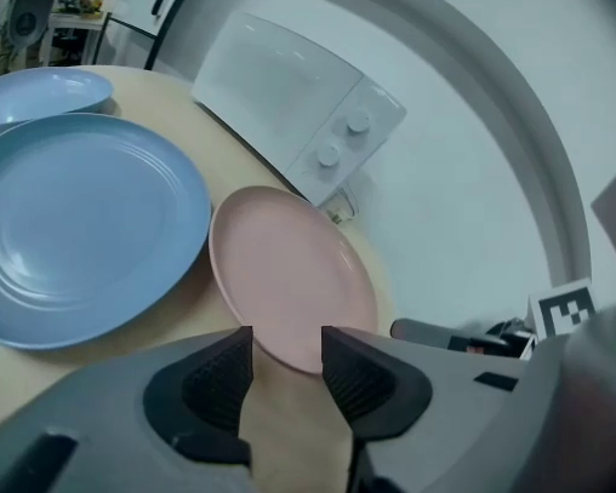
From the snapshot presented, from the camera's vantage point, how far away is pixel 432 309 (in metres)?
0.82

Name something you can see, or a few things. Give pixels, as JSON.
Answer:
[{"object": "pink plate", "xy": [290, 276]}]

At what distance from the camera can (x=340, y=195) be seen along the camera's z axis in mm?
609

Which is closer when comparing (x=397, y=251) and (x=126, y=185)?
(x=126, y=185)

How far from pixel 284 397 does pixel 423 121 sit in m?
0.82

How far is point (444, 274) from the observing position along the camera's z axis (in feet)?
2.40

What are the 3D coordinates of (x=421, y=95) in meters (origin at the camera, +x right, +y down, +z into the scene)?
(0.416, -0.528, 0.482)

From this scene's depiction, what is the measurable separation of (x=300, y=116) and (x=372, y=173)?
46.0 centimetres

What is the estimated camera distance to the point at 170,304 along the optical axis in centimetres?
11.8

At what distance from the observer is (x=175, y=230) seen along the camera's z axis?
13.6 cm

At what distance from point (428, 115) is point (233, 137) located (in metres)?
0.66

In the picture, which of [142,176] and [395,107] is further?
[395,107]

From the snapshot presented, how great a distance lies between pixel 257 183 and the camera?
0.31m

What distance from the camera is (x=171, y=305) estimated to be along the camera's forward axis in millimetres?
118

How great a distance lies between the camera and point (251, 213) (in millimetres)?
223

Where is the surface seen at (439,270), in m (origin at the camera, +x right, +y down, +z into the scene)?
(0.587, 0.111, 0.733)

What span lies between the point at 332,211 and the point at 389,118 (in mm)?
253

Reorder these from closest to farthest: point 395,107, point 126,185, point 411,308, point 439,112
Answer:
point 126,185 < point 395,107 < point 439,112 < point 411,308
